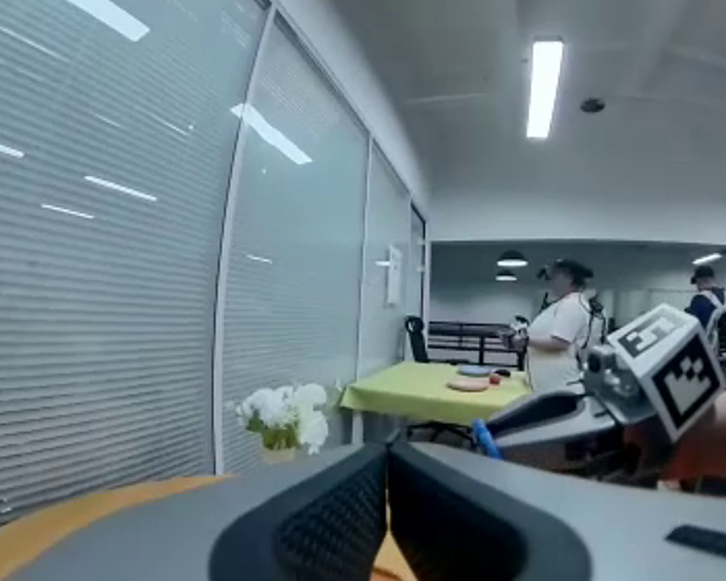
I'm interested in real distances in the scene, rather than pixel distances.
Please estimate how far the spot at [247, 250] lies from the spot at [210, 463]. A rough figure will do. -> 72 cm
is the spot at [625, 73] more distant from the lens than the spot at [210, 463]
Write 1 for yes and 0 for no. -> 1
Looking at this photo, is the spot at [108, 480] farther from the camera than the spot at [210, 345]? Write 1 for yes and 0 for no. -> 0
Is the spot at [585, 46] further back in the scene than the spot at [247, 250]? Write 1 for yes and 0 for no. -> 1
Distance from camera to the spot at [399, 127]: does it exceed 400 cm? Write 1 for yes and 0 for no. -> 0
